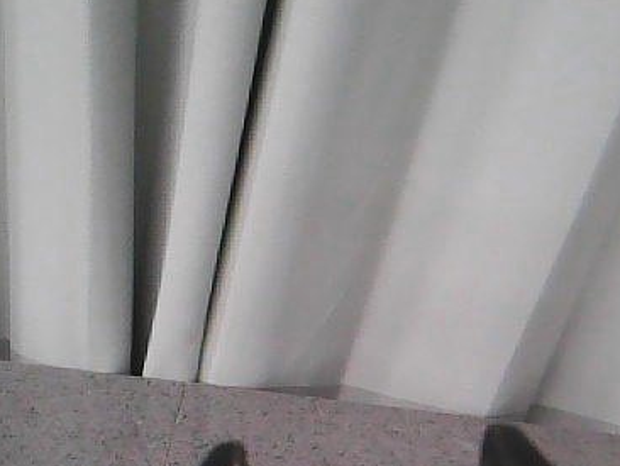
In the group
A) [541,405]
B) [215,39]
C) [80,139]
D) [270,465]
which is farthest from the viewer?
[541,405]

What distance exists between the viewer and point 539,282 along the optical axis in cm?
58.5

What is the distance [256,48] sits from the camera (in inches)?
20.20

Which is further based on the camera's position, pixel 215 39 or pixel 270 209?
pixel 270 209

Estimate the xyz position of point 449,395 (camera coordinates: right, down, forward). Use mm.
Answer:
(115, 134, 672)

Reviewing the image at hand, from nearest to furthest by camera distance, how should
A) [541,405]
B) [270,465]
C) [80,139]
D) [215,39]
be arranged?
[215,39] → [80,139] → [270,465] → [541,405]

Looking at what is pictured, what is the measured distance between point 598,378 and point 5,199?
0.484 m

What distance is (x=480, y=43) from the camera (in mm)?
525

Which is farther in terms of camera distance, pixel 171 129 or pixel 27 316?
pixel 27 316

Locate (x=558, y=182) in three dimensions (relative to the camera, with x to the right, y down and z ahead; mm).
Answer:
(165, -34, 544)

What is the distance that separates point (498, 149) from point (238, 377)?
272 mm

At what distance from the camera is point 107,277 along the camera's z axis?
60.9 centimetres

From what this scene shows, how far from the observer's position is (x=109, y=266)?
60.4cm

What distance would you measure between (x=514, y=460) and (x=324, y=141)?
45.3 centimetres

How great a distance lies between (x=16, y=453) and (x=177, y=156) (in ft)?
0.764

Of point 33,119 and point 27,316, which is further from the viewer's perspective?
point 27,316

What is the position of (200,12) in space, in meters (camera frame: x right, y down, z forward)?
(-0.063, -0.127, 0.494)

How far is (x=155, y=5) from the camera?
1.712 feet

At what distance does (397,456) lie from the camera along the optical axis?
2.036 ft

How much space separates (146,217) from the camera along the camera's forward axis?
2.003 feet

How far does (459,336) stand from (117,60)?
320 mm

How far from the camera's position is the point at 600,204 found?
0.560 metres

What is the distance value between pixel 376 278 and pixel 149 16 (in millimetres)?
256
